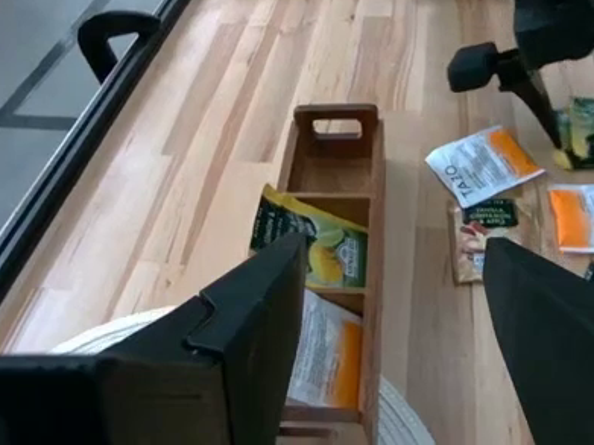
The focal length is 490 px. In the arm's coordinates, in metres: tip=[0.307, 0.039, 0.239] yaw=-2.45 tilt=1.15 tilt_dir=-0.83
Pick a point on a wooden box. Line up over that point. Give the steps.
Wooden box: pixel (331, 173)
Going straight down, the gripper lands: below the picture
Error right in the picture ≈ -0.058 m
Error up in the picture ≈ 0.245 m
Picture right, in the arm's axes = (cos(yaw), sin(yaw)) = (cos(-2.45), sin(-2.45)) = (-0.770, -0.638)
Picture up, in the arm's axes = (-sin(yaw), cos(yaw)) = (0.638, -0.770)
Move = error right * picture right + error up * picture up = -0.058 * (-0.770, -0.638) + 0.245 * (0.638, -0.770) = (0.201, -0.152) m
New position = tip + move = (0.307, 0.039) + (0.201, -0.152) = (0.508, -0.113) m
Distance to move = sqrt(0.201^2 + (-0.152)^2) = 0.252 m
Lined up before moving (within 0.02 m)? 0.252 >= 0.02, so no
